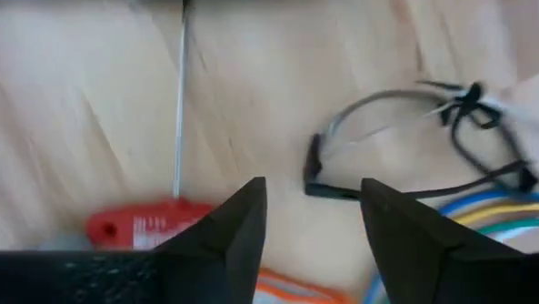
[request] How does the arm need to move the fingertips, in the gripper frame, to reach the thin metal shaft at pixel column 182, row 59 (inches)?
[reply] Left: 2.5 inches, then up: 1.7 inches, then forward: 2.0 inches.
